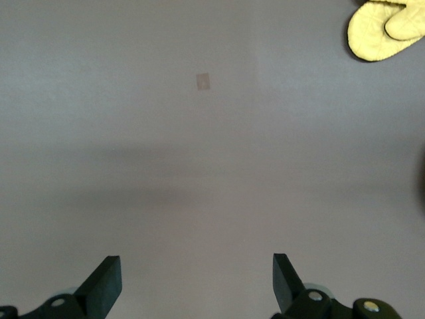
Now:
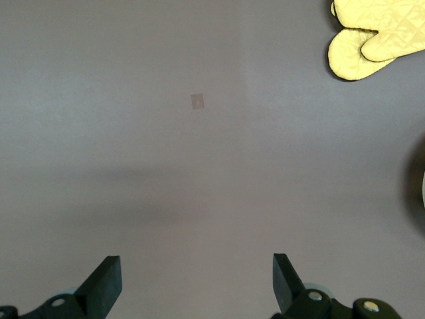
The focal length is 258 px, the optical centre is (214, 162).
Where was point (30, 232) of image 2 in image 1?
[26, 218]
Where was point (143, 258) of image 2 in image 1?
[144, 246]
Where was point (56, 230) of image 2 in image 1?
[53, 216]
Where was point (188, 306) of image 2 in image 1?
[190, 294]
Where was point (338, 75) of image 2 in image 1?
[357, 55]
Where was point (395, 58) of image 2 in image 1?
[422, 36]
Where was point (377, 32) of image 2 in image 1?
[405, 6]
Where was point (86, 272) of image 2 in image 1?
[85, 260]
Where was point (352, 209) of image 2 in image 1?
[363, 199]
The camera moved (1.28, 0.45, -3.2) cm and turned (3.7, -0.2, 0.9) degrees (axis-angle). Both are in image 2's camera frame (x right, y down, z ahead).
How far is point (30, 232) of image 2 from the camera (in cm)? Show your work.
Match in image 1: (26, 218)
Lens distortion: small
With the camera's turn undone = (26, 218) rotated by (-3.7, 0.2, -0.9) degrees = (25, 239)
Parallax in y = 239 − 232 = 7 px, too small to triangulate
Depth ≈ 57.2 cm
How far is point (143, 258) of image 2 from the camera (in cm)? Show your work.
Match in image 1: (144, 246)
Lens distortion: small
With the camera's turn undone = (144, 246) rotated by (-3.7, 0.2, -0.9) degrees = (145, 266)
Parallax in y = 266 − 258 = 8 px, too small to triangulate
Depth ≈ 57.1 cm
